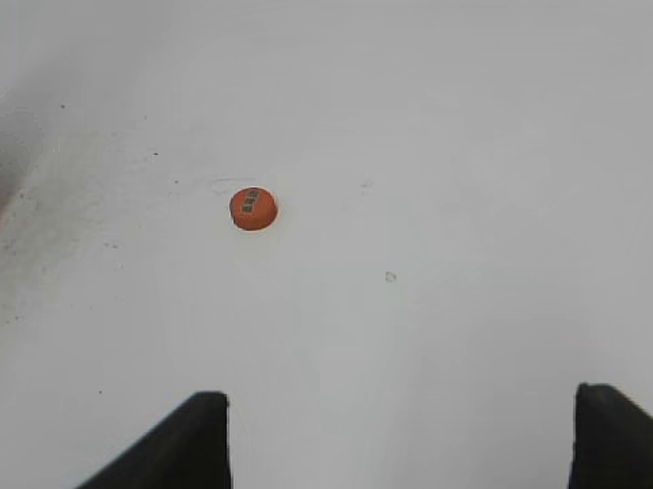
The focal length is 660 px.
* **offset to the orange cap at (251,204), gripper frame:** Left: 9.2 centimeters, then down: 4.8 centimeters, then forward: 32.0 centimeters
